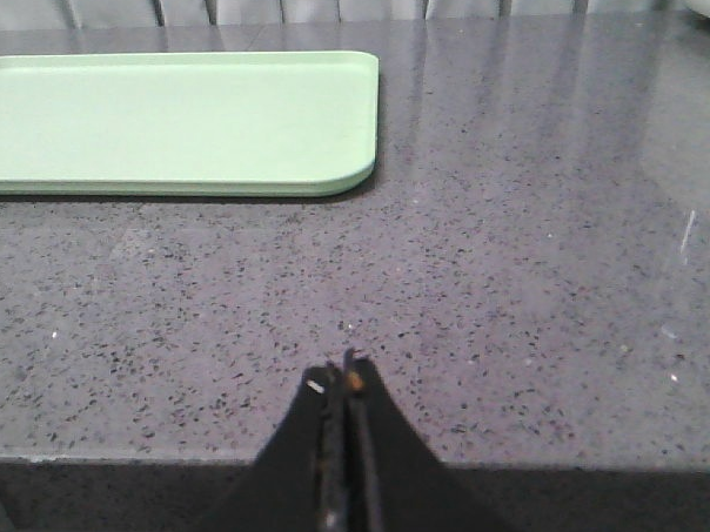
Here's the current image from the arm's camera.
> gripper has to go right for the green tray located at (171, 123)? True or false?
false
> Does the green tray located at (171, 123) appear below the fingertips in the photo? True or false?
False.
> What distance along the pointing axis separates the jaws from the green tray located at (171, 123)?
About 31.7 cm, forward only.
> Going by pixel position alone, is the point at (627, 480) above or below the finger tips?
The point at (627, 480) appears below the finger tips in the image.
